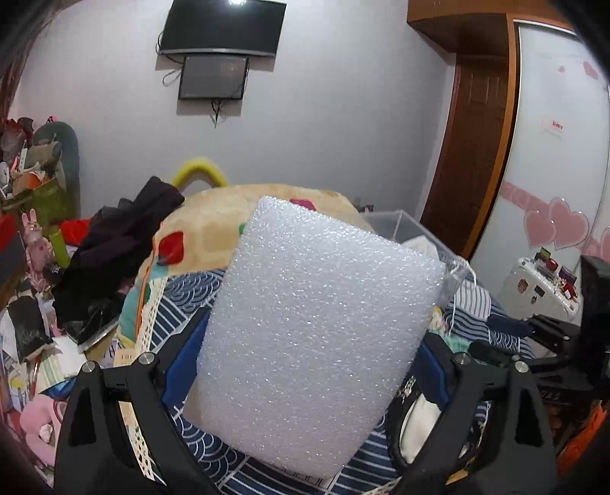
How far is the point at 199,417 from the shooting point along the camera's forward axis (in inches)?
2.84

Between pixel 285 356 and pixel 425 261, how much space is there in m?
0.060

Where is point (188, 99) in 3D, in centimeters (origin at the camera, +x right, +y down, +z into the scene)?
(-68.6, -86.1, 105.6)

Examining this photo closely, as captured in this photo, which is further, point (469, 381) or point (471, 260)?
point (471, 260)

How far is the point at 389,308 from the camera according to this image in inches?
2.96

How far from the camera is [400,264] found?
0.078 meters

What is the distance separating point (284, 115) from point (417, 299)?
1578mm

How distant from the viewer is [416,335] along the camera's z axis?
2.89 inches

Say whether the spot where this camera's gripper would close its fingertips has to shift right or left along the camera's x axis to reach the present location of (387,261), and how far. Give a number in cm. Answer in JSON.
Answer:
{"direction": "right", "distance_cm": 2.9}

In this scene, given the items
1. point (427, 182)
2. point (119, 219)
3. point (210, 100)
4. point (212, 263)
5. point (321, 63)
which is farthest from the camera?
point (427, 182)

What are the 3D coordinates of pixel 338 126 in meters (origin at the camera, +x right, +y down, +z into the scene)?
(0.243, -0.875, 1.547)

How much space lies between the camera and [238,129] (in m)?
1.315

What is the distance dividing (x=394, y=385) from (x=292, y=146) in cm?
162.5

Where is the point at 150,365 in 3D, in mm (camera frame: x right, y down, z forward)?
(-54, 42, 61)

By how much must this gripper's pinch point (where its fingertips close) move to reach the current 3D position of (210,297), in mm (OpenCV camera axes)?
(-118, 30, 138)

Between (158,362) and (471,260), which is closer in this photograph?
(158,362)

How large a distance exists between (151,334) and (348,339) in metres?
0.244

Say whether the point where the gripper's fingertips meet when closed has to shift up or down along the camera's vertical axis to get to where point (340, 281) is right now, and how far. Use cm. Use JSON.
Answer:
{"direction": "up", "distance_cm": 2.3}

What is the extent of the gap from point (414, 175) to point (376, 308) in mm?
2367

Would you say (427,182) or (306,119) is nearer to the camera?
(306,119)

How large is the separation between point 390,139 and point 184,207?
1.743 metres

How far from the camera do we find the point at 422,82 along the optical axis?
5.046 ft

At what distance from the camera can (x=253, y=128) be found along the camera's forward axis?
4.420 feet

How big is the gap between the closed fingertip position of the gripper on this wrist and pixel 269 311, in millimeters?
55

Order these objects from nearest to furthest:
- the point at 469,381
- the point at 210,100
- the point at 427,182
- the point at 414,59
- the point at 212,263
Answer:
the point at 469,381 < the point at 212,263 < the point at 210,100 < the point at 414,59 < the point at 427,182

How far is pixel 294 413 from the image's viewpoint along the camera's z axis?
0.070m

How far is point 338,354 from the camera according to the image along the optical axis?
74 mm
